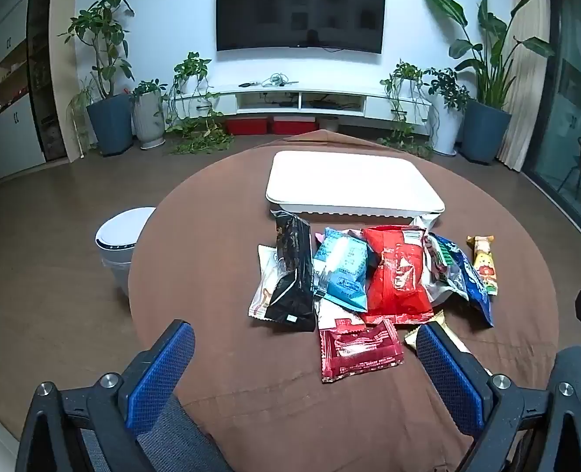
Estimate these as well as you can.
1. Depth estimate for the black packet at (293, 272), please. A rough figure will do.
11 inches.
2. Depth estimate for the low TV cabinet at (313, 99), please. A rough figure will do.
85 inches.
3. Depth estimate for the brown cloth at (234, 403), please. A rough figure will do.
8 inches.
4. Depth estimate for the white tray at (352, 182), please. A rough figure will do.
20 inches.
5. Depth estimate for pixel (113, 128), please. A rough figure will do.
78 inches.
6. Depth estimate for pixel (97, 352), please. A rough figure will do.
31 inches.
